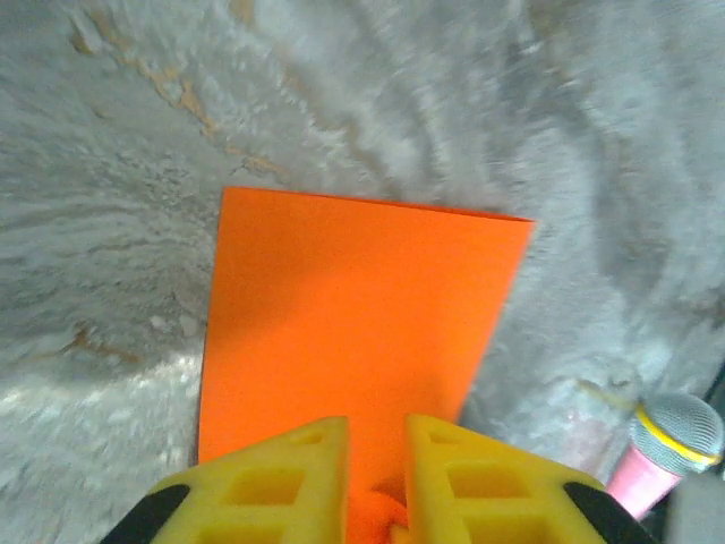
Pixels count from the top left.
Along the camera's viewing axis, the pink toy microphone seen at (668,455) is 0.294 meters out.
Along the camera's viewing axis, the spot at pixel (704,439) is 0.286 meters out.
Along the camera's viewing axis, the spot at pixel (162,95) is 0.075 meters out.
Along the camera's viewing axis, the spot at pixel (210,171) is 0.085 meters out.
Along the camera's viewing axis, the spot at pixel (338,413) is 0.133 meters out.
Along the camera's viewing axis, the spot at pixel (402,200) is 0.115 meters out.
